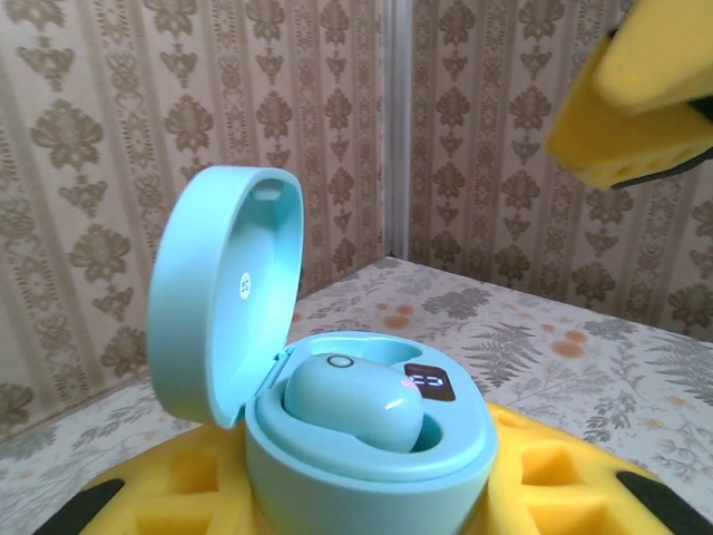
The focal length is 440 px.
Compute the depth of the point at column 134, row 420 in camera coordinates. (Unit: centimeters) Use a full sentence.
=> In camera coordinates, the point at column 134, row 420 has a depth of 47.5cm.
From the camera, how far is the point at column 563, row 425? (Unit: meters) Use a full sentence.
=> The point at column 563, row 425 is at a depth of 0.454m.
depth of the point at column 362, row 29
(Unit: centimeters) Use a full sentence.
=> The point at column 362, row 29 is at a depth of 75.5cm.
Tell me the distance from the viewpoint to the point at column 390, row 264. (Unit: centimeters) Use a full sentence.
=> Along the camera's viewing axis, the point at column 390, row 264 is 86.8cm out.
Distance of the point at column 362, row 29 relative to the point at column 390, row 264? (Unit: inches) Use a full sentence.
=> The point at column 390, row 264 and the point at column 362, row 29 sit about 16.9in from each other.
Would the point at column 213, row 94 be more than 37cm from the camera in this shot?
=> yep
